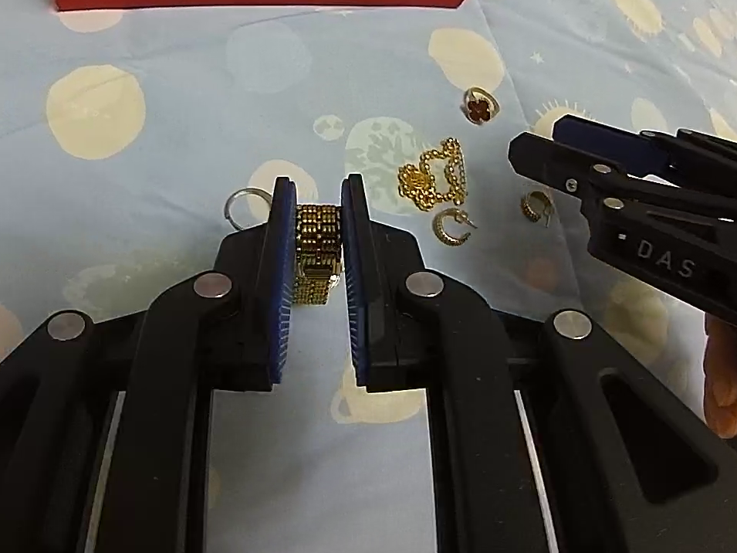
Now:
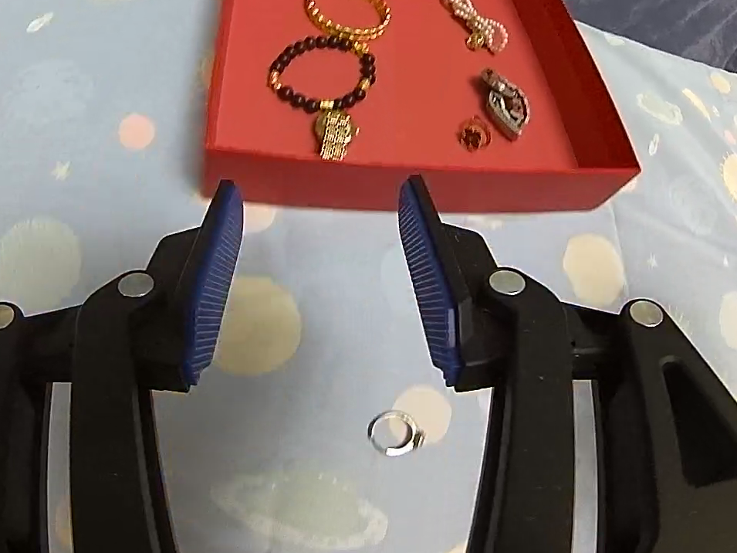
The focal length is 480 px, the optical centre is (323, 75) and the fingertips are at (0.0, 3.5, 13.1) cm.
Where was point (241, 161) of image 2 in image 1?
out of view
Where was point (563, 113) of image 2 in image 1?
out of view
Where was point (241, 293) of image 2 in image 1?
[86, 85]
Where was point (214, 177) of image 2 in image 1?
out of view
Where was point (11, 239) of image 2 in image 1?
out of view
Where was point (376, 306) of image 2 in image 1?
[224, 82]
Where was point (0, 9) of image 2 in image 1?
out of view
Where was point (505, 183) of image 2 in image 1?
out of view
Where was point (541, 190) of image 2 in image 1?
out of view
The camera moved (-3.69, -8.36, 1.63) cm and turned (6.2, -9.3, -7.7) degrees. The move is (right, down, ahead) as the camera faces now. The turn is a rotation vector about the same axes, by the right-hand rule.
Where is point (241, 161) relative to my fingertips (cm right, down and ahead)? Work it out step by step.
Same point in image 1: out of view, so can't triangulate
Depth by eye: about 19.5 cm
Right of the camera = (x - centre x) * depth / focal length = (241 - 323) * 19.5 / 480 = -3.3 cm
Down from the camera = (y - centre y) * depth / focal length = (161 - 75) * 19.5 / 480 = 3.5 cm
Offset = (right, down, depth) - fingertips = (-3.3, 3.5, 19.5) - (0.0, 3.5, 13.1) = (-3.3, 0.0, 6.4) cm
Between the fingers? no
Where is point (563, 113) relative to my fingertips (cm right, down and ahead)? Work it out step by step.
Same point in image 1: out of view, so can't triangulate
Depth by eye: about 31.1 cm
Right of the camera: about 17.2 cm
Down from the camera: about 2.8 cm
Offset = (right, down, depth) - fingertips = (17.2, 2.8, 31.1) - (0.0, 3.5, 13.1) = (17.2, -0.7, 18.0) cm
Between the fingers? no
